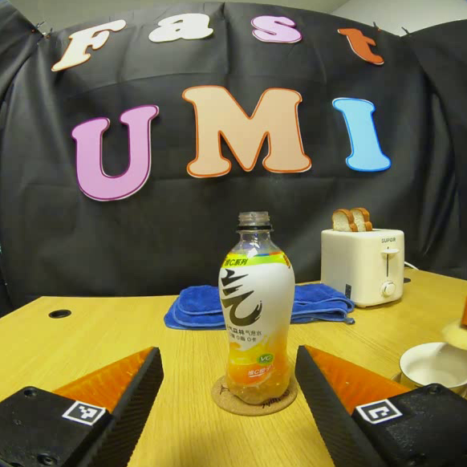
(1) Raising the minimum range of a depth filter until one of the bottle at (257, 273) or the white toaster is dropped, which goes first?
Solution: the bottle
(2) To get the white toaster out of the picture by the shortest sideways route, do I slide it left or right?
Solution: right
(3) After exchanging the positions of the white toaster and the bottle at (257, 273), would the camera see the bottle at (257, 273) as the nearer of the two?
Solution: no
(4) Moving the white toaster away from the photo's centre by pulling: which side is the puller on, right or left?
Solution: right
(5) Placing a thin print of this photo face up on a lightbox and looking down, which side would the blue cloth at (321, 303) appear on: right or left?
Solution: right
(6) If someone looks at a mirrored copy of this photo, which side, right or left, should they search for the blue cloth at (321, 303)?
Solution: left
